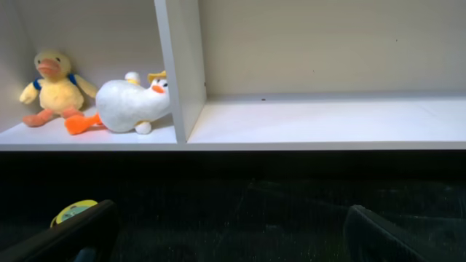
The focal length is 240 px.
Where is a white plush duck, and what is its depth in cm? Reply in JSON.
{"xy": [132, 105], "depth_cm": 35.1}
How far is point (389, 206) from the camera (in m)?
0.297
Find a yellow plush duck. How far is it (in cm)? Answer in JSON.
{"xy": [60, 97], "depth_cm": 42.5}
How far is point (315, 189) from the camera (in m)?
0.331
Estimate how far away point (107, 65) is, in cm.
47.3
